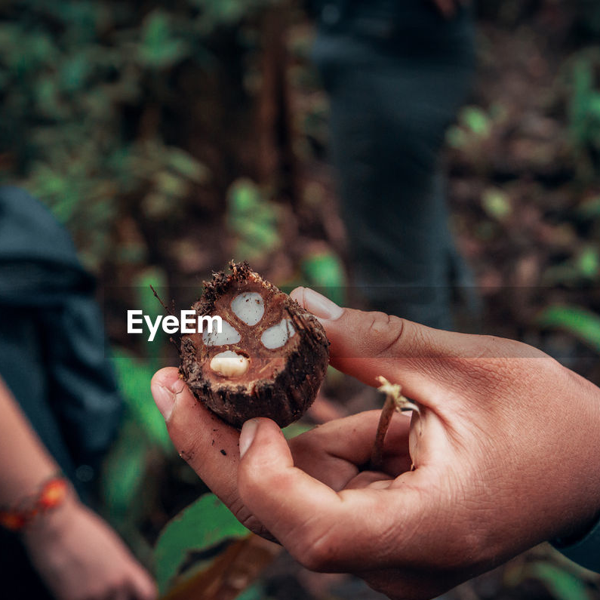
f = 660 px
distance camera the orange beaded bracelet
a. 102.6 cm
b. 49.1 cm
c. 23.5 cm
b

